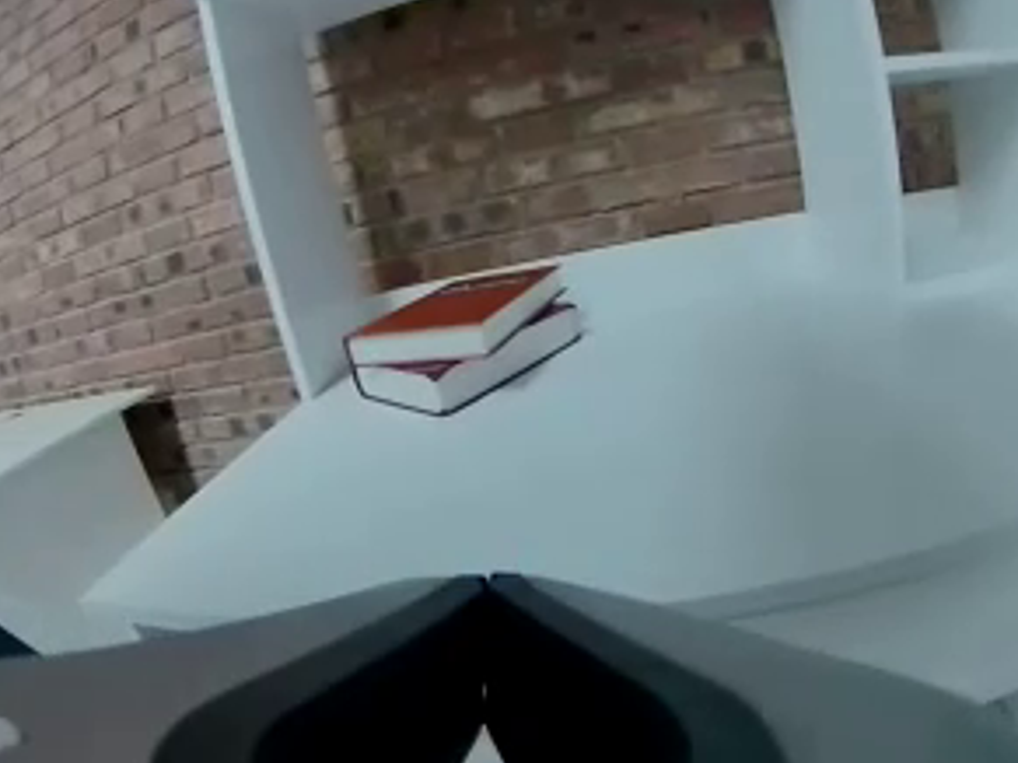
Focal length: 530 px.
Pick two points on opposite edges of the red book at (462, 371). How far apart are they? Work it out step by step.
Physical span ~ 24.0 cm
Edge pixels: (379, 398), (579, 334)
Span in the image = sqrt((579 - 379)**2 + (398 - 334)**2) = 210 px
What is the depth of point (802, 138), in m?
0.656
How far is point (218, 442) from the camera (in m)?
1.038
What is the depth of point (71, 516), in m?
0.753
